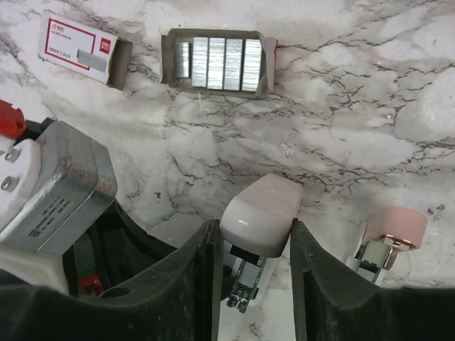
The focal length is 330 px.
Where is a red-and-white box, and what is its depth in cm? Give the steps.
Location: (83, 49)
Endpoints: (40, 34), (127, 66)
Size in pixels = √((127 − 40)² + (66 − 34)²) = 93 px
Real size ≈ 7.3 cm
Distance = focal length × real size / size in pixels = 330 × 7.3 / 93 = 25.9 cm
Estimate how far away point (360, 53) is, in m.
0.21
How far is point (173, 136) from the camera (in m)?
0.26
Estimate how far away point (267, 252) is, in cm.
13.6
